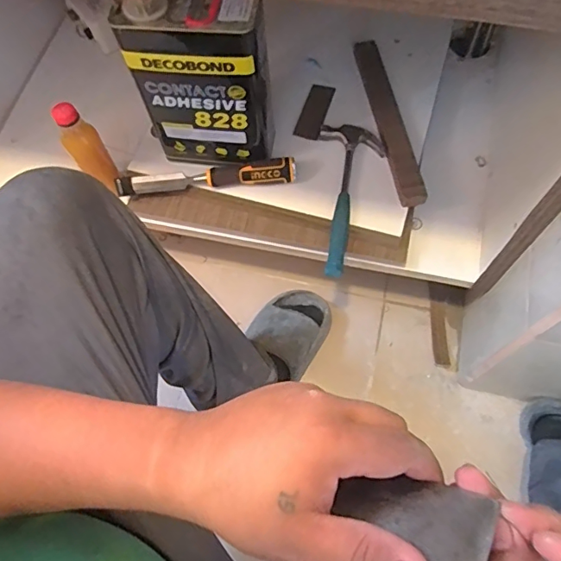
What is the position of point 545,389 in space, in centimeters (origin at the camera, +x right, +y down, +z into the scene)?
(38.6, 15.9, 70.8)

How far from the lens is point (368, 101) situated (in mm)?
794

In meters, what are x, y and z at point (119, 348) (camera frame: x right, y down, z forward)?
(-0.139, 0.058, 0.418)

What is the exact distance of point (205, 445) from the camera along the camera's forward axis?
0.25 meters

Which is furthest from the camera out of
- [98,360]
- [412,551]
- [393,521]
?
[98,360]

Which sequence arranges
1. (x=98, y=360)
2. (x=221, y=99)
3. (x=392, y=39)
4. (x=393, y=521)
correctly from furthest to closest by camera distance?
(x=392, y=39)
(x=221, y=99)
(x=98, y=360)
(x=393, y=521)

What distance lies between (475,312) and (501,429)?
0.19 metres

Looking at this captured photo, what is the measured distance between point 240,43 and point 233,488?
0.48 meters

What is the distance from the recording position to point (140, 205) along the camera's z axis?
0.76 meters

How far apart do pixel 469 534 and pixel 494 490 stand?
1.11 inches

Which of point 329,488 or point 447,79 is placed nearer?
point 329,488

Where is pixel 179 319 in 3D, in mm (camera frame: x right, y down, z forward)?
(-112, 44, 541)

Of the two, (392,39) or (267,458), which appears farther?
(392,39)

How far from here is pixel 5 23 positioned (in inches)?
40.43

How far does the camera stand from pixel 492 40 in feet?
2.91

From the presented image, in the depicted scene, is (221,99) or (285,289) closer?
(221,99)

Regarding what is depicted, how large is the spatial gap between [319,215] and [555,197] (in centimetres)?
31.1

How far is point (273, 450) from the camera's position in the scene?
230 mm

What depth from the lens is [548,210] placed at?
1.681ft

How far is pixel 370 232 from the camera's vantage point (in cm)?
70.5

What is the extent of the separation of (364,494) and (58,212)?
33.1 cm

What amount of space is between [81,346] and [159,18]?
0.39 m

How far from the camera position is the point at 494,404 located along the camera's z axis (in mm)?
781
